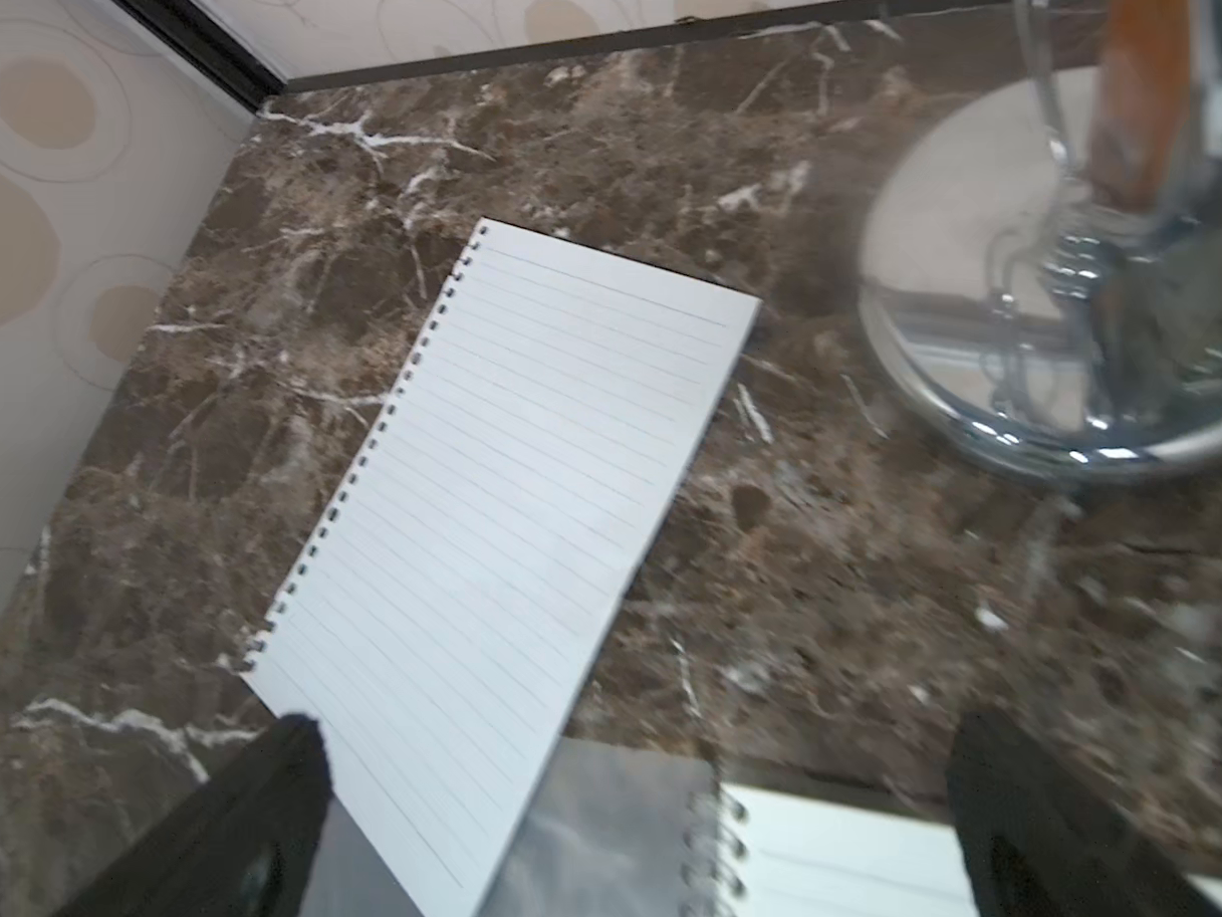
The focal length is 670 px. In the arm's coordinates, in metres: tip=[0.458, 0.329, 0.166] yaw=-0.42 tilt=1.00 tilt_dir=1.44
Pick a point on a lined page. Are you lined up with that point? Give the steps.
Lined page: pixel (859, 895)
Going straight down, the gripper lands at: (834, 741)
Error right in the picture ≈ 0.003 m
Error up in the picture ≈ -0.038 m
Picture right, in the arm's axes = (cos(yaw), sin(yaw)) = (cos(-0.42), sin(-0.42)) = (0.913, -0.408)
Picture up, in the arm's axes = (-sin(yaw), cos(yaw)) = (0.408, 0.913)
Move = error right × picture right + error up × picture up = 0.003 × (0.913, -0.408) + (-0.038) × (0.408, 0.913) = (-0.013, -0.036) m
Goal = tip + move = (0.458, 0.329) + (-0.013, -0.036) = (0.445, 0.293) m
Distance to move = √((-0.013)² + (-0.036)²) = 0.038 m
Lined up (within 0.02 m)? 0.038 ≥ 0.02, so no
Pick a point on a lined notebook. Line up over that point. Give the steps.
Lined notebook: pixel (457, 581)
Going straight down, the gripper lands at: (834, 741)
Error right in the picture ≈ -0.157 m
Error up in the picture ≈ 0.058 m
Picture right, in the arm's axes = (cos(yaw), sin(yaw)) = (cos(-0.42), sin(-0.42)) = (0.913, -0.408)
Picture up, in the arm's axes = (-sin(yaw), cos(yaw)) = (0.408, 0.913)
Move = error right × picture right + error up × picture up = -0.157 × (0.913, -0.408) + 0.058 × (0.408, 0.913) = (-0.120, 0.117) m
Goal = tip + move = (0.458, 0.329) + (-0.120, 0.117) = (0.338, 0.446) m
Distance to move = √((-0.120)² + 0.117²) = 0.168 m
Lined up before the move (within 0.02 m)? 0.168 ≥ 0.02, so no
